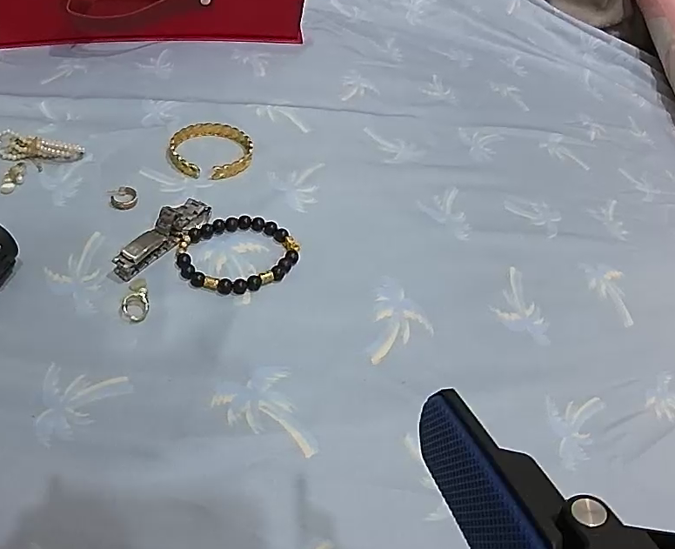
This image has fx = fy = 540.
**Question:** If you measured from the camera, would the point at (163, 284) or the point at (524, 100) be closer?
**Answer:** the point at (163, 284)

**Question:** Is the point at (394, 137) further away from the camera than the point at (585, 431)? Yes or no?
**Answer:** yes

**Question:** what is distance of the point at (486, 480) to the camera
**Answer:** approx. 9.0 cm

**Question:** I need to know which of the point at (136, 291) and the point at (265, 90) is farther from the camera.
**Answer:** the point at (265, 90)

